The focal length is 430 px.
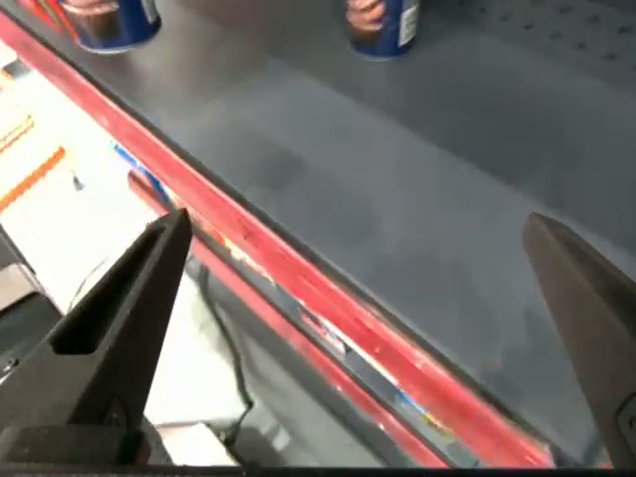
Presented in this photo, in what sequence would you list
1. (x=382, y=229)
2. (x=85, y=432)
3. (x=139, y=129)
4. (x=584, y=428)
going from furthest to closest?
(x=139, y=129) > (x=382, y=229) > (x=584, y=428) > (x=85, y=432)

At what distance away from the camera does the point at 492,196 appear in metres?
0.33

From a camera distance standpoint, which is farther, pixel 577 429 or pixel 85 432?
pixel 577 429

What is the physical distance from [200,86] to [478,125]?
0.26 meters

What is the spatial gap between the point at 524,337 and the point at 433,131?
0.585 ft

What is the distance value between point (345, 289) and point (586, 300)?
226 millimetres

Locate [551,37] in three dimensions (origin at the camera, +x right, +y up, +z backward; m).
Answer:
(0.211, 0.182, -0.385)

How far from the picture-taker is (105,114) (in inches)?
18.12

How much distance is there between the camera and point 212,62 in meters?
0.44

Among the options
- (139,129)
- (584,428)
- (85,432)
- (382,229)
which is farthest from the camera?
(139,129)

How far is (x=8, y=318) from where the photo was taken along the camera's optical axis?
17.68 inches

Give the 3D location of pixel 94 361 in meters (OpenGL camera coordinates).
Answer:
(-0.038, -0.021, -0.074)

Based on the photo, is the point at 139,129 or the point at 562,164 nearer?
the point at 562,164

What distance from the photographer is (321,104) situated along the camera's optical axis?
39.2 centimetres

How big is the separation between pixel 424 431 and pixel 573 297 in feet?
1.89

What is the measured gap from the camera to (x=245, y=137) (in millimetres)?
387

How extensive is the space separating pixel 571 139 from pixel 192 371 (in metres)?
1.14

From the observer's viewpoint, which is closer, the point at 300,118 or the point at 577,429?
the point at 577,429

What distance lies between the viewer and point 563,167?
328mm

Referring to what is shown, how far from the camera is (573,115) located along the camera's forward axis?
347 mm

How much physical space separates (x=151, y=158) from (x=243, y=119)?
0.338 feet

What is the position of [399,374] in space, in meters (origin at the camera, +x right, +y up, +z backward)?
(0.056, -0.094, -0.301)

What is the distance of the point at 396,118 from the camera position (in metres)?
0.37
